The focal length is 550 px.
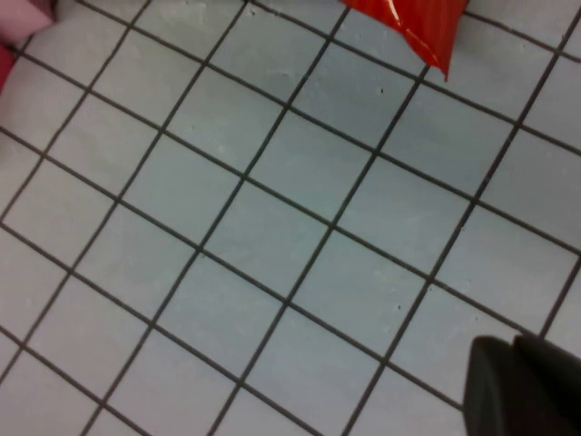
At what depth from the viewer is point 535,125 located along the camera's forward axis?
0.802ft

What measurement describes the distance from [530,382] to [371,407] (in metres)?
0.14

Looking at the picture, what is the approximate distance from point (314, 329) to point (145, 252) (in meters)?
0.09

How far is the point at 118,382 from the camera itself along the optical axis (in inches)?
9.64

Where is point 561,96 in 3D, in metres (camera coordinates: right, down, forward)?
(0.121, -0.059, 0.246)

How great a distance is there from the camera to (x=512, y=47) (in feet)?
0.83

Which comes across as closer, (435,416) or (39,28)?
(435,416)

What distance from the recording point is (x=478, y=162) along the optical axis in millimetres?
244

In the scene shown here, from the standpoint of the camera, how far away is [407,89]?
0.26m

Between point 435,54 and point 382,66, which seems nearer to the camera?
point 435,54

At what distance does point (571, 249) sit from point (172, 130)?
7.34 inches

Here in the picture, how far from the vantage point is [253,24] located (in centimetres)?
27.5

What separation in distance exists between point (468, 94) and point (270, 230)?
10.9 centimetres

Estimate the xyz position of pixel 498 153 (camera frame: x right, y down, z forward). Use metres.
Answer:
(0.093, -0.034, 0.244)

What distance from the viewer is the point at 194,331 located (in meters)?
0.24

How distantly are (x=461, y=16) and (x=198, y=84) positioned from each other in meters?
0.13

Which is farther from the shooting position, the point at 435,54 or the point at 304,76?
the point at 304,76

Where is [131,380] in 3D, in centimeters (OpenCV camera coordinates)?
(-6.9, 6.6, 24.4)

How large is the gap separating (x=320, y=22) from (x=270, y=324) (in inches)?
5.83

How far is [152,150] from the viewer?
0.27m

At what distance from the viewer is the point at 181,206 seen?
0.851 ft
